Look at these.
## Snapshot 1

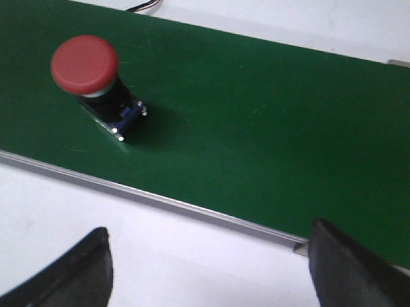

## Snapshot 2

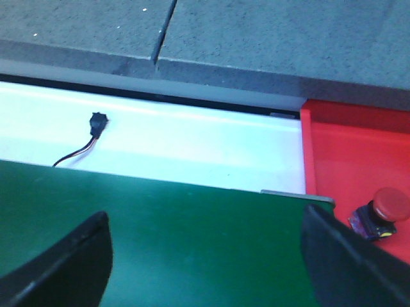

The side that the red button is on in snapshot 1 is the left.
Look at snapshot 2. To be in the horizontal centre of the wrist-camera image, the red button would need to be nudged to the left.
